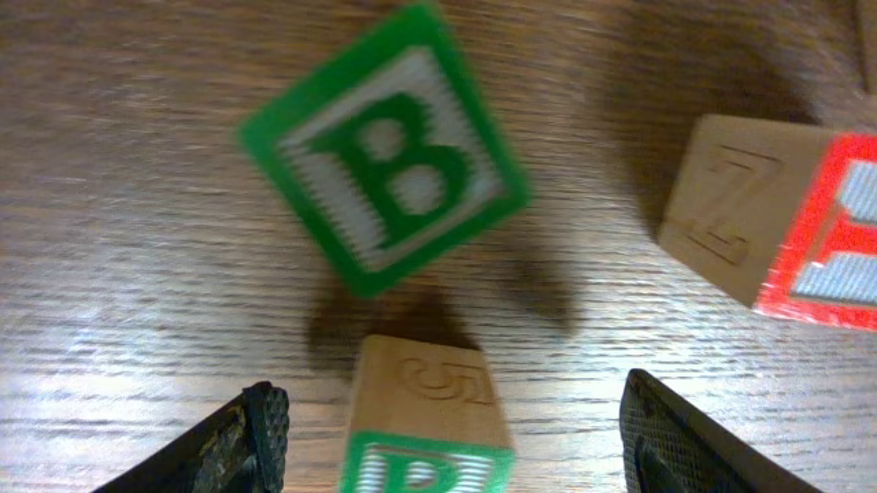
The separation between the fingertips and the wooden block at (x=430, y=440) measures 0.018 metres.
